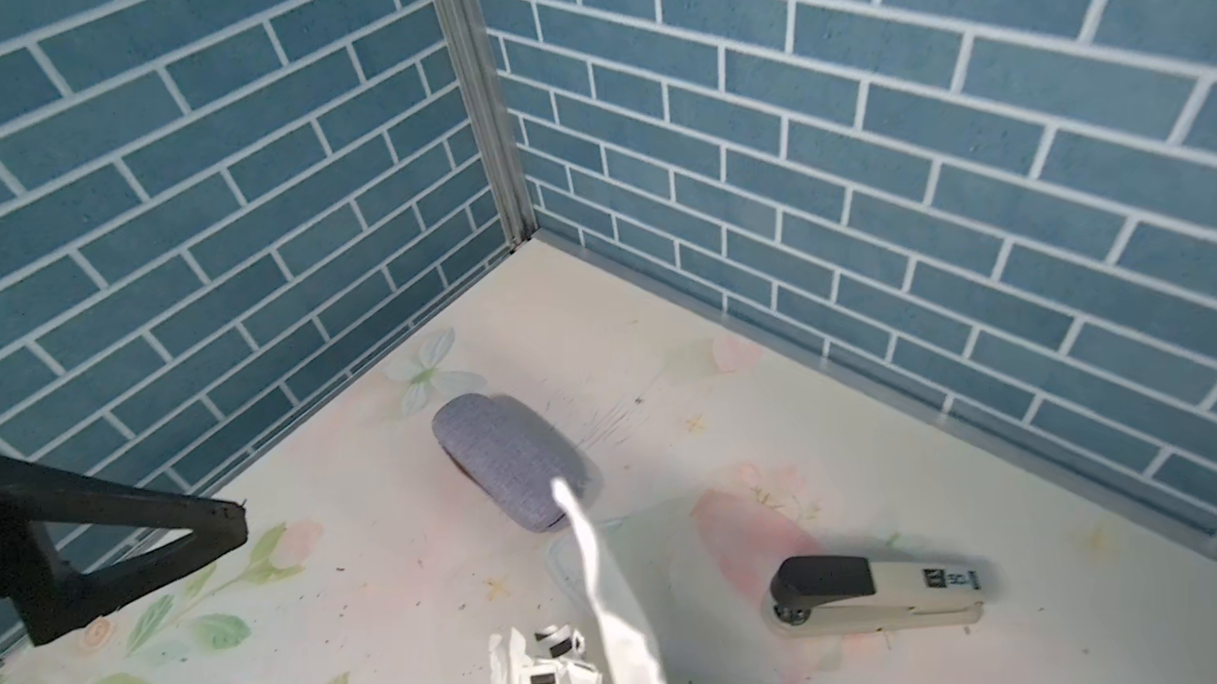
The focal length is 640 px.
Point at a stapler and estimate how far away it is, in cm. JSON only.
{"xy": [829, 594], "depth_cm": 43.1}
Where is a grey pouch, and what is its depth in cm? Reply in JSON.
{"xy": [497, 437], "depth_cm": 55.8}
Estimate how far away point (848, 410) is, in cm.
59.7
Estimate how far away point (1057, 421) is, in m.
0.522
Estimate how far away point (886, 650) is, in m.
0.457
